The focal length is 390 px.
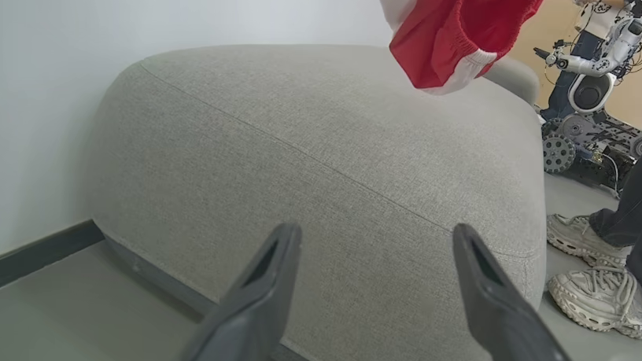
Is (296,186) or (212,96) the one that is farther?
(212,96)

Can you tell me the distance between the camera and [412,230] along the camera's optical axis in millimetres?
347

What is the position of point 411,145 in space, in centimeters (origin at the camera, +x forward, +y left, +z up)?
(42.4, -10.4, 3.9)

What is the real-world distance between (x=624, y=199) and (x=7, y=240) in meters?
1.319

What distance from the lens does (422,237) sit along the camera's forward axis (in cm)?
34.3

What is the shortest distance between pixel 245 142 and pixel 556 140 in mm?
1867

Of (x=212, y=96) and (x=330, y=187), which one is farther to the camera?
(x=212, y=96)

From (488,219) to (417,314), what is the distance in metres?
0.118

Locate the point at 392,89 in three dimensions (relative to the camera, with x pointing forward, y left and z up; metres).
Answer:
(0.581, -0.112, 0.138)

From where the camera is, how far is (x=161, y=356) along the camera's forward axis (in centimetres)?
49.2

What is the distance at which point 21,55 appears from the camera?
0.437 metres

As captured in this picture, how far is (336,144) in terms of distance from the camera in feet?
1.318

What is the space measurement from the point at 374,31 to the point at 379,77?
1.804 ft

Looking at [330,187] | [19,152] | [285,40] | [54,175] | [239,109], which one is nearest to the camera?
[330,187]

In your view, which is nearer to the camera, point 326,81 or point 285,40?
point 326,81

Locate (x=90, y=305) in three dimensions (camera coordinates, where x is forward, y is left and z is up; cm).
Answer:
(53.1, 30.7, -16.9)

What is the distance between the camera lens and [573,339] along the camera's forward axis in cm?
71.4

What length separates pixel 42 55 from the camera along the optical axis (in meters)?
0.454

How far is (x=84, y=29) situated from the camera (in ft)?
1.570

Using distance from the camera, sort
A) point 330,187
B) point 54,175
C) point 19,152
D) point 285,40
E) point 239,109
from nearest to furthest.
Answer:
point 330,187
point 239,109
point 19,152
point 54,175
point 285,40

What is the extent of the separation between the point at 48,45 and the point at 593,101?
7.360ft

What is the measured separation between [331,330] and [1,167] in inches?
16.52

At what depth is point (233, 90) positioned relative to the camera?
0.446 metres
